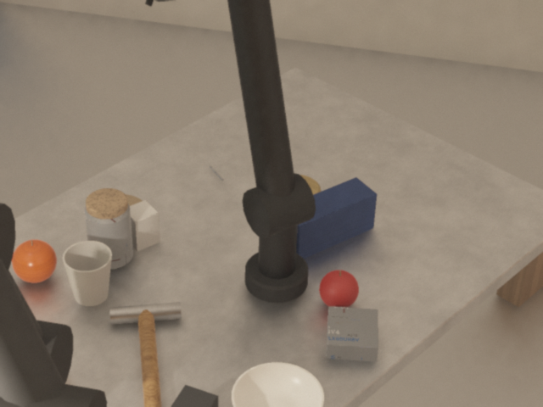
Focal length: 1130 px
[request] I'm checking: the block located at (144, 225) further than 4 metres from the camera?
[reply] nope
[request] How far would I have to move to get from the jar located at (110, 223) to the cup located at (88, 271) in a straight line?
[reply] approx. 0.10 metres
[request] Compute the norm of the vector from the block located at (144, 225) to the box located at (352, 334).
[reply] approx. 0.41 metres
[request] From this vantage point, how far off is the spot at pixel (69, 143)?
[reply] approx. 3.67 metres
[request] What's nearer the camera in this picture, the spot at pixel (316, 175) or the box located at (352, 334)?
[reply] the box located at (352, 334)
[request] I'd like the distance from the camera to the jar located at (110, 223).
[reply] approx. 1.81 metres
[request] depth of the spot at pixel (286, 235)
[reply] approx. 1.76 metres
